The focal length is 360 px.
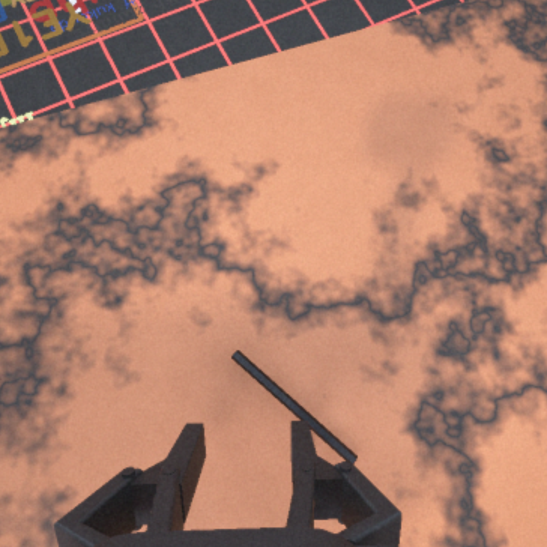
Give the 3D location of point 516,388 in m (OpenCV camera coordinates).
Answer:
(0.136, 0.065, 0.184)

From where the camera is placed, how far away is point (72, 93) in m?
0.247

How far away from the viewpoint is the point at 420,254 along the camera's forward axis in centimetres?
20.9

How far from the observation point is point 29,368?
19.4 centimetres

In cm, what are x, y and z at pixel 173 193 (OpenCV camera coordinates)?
(-5.8, -4.6, 22.4)

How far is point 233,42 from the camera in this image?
0.257 m

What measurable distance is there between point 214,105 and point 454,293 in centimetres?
18.9

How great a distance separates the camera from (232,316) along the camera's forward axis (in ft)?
0.657

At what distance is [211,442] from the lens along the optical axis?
0.180 metres

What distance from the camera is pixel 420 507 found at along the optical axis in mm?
167

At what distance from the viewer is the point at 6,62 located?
10.03 inches

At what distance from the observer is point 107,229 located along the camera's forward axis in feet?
0.715

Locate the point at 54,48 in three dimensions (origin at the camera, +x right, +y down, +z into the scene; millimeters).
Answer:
(-139, -141, 258)
